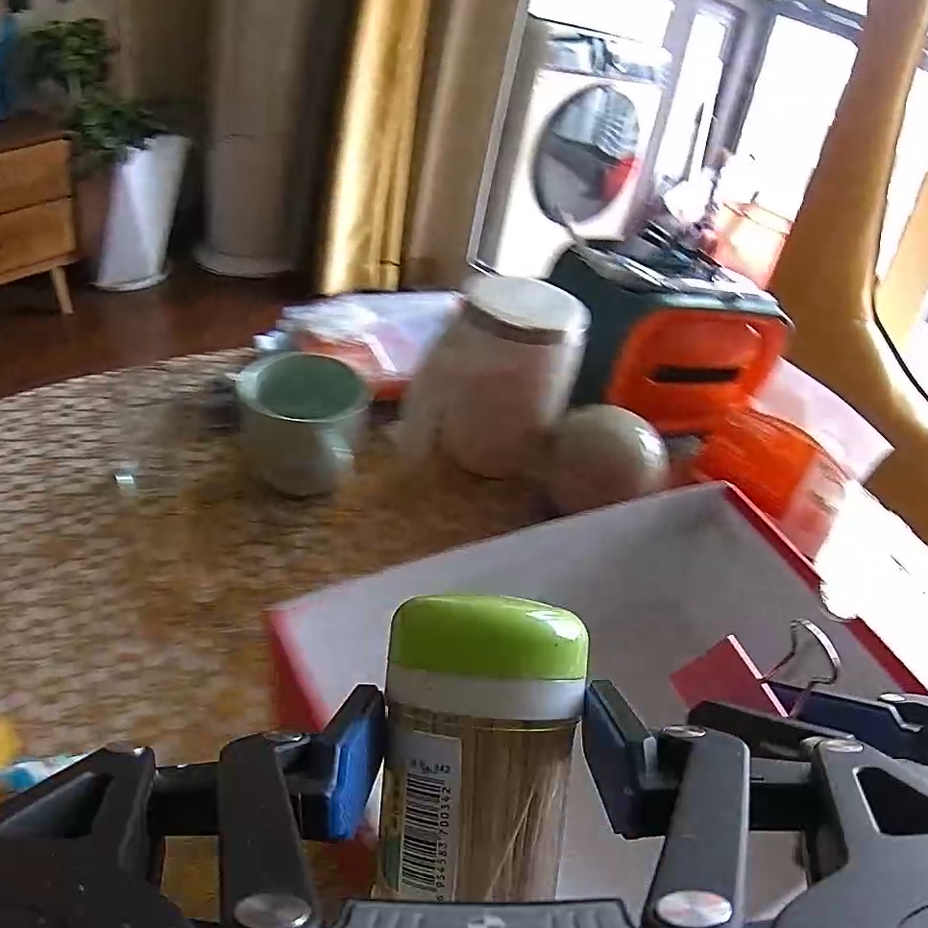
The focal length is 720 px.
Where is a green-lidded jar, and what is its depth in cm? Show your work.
Location: (488, 674)
Opposite edges: (387, 743), (571, 755)
Span in the image = √((571 - 387)² + (755 - 743)²) = 184 px
True span ≈ 3.6 cm
Depth = focal length · true span / span in the image = 720 · 3.6 / 184 = 14.1 cm
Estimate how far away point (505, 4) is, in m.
1.343
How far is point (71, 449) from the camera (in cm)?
48.8
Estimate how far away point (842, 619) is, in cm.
35.0
